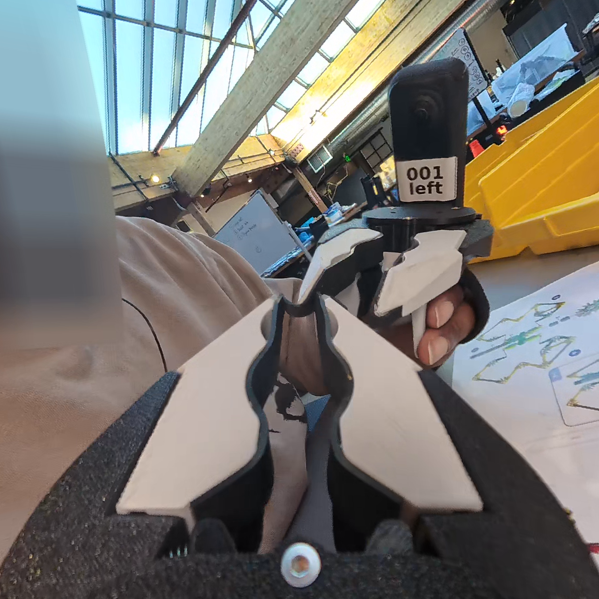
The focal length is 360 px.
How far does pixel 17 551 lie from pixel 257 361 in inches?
2.31

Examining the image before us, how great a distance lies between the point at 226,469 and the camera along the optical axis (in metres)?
0.07

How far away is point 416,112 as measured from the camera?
22.9cm

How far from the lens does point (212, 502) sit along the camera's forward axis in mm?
61

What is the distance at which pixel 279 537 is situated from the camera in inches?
9.94

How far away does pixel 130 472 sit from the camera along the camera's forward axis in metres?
0.07

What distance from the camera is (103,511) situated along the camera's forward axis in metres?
0.06

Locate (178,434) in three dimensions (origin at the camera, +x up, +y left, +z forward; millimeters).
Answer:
(-30, 26, 74)

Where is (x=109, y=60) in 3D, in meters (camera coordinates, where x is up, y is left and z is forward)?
(3.067, 2.508, 5.085)

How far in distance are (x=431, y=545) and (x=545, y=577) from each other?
0.02 m

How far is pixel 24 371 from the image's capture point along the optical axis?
228mm

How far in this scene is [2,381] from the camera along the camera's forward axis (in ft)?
0.71

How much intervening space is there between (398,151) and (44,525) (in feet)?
0.85

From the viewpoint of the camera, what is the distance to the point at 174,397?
0.08 meters

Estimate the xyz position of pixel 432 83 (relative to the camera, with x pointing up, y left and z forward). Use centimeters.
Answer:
(12.0, -7.6, 21.7)
